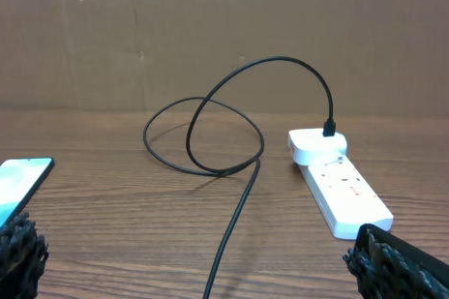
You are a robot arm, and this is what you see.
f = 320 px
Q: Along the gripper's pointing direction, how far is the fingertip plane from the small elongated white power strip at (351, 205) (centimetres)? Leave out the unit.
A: 20.0
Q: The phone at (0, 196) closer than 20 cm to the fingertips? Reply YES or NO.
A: NO.
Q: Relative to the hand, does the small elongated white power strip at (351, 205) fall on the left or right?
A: right
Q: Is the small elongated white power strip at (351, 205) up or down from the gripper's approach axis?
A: down
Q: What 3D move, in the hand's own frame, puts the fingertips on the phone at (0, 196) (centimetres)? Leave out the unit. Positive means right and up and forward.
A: [-25.6, -17.5, 24.4]
